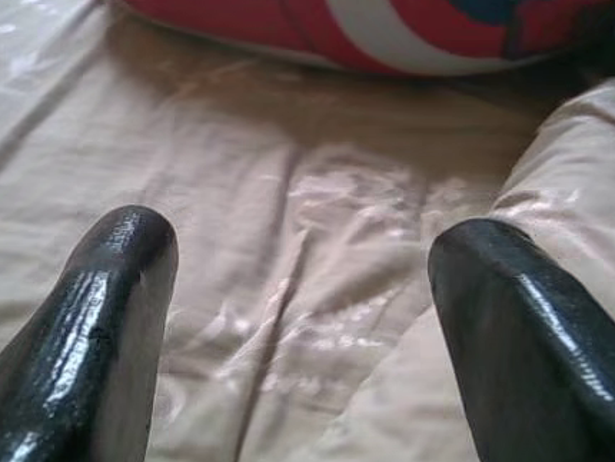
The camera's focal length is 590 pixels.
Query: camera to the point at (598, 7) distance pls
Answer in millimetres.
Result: 621
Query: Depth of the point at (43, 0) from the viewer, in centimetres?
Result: 73.1
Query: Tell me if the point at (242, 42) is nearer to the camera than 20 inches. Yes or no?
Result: no
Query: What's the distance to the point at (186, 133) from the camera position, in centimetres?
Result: 59.7
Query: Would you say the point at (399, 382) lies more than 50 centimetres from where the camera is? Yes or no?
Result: no
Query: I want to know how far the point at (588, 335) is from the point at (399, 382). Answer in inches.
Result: 11.3
